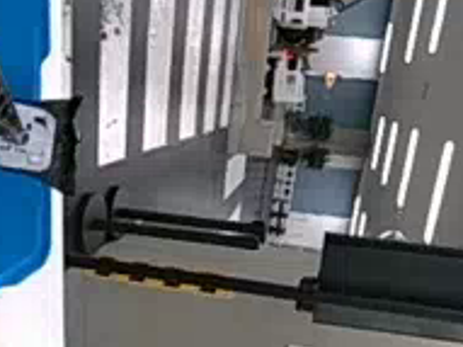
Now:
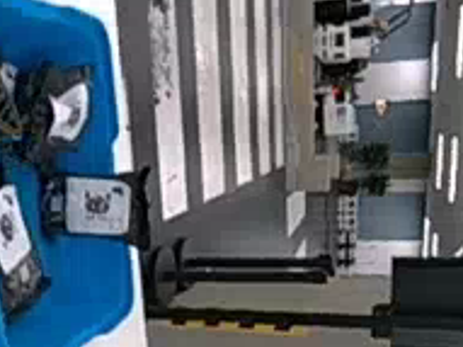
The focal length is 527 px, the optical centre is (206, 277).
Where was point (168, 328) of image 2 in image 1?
[91, 278]
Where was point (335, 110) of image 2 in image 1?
[286, 76]
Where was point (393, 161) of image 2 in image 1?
[336, 136]
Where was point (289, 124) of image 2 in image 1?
[239, 84]
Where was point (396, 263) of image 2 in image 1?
[328, 238]
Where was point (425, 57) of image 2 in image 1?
[379, 36]
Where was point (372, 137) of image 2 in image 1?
[318, 109]
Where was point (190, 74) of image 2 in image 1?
[143, 14]
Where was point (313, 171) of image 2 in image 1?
[257, 135]
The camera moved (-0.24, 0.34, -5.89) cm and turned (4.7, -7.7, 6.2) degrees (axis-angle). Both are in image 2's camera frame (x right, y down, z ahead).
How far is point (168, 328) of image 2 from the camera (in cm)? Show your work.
Same point in image 1: (91, 278)
Lens distortion: small
Corrected for the turn = (91, 278) rotated by (-4.7, 7.7, -6.2) degrees = (166, 329)
Shift in x = 166 - 168 = -2 px, too small to triangulate
Estimated depth ≈ 291.6 cm
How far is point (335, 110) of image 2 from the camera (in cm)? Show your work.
Same point in image 1: (286, 76)
Lens distortion: small
Corrected for the turn = (286, 76) rotated by (-4.7, 7.7, -6.2) degrees = (337, 108)
Shift in x = 337 - 335 = 2 px, too small to triangulate
Estimated depth ≈ 935.4 cm
